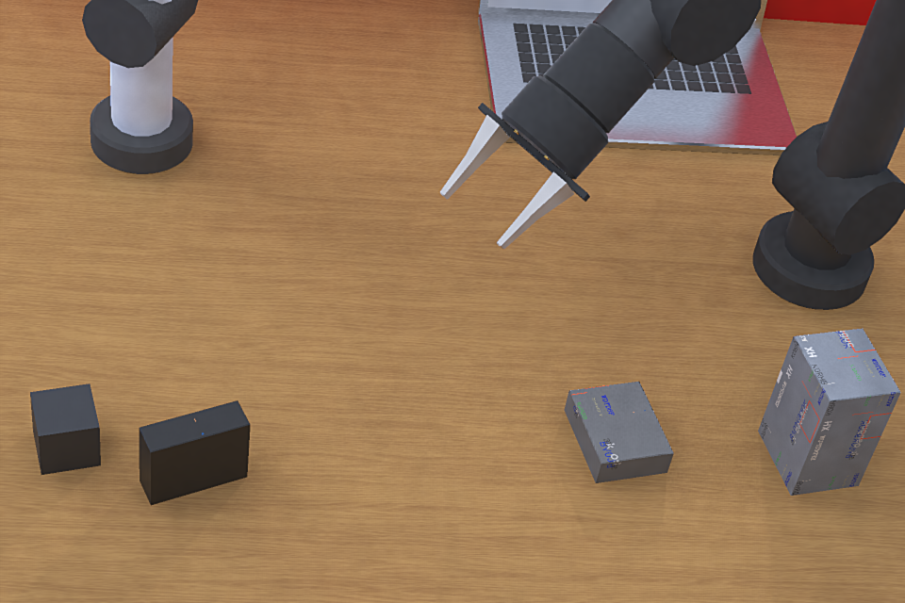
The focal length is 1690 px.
* **the point at x=680, y=121–the box near x=617, y=431 distance:** 1.6 ft
* **the point at x=190, y=219 range from camera:** 5.5 ft
* **real distance the block near x=65, y=429 to the point at x=846, y=398:** 2.1 ft
* **3D dist the point at x=190, y=219 to the point at x=878, y=218:** 2.2 ft
* **the point at x=645, y=412 → the point at x=186, y=45 length:** 2.3 ft
* **the block near x=65, y=429 depth estimate:** 4.6 ft
* **far object the point at x=680, y=121 vs the box near x=617, y=431:** the point at x=680, y=121
* **lens-to-point at x=878, y=218 distance:** 5.4 ft
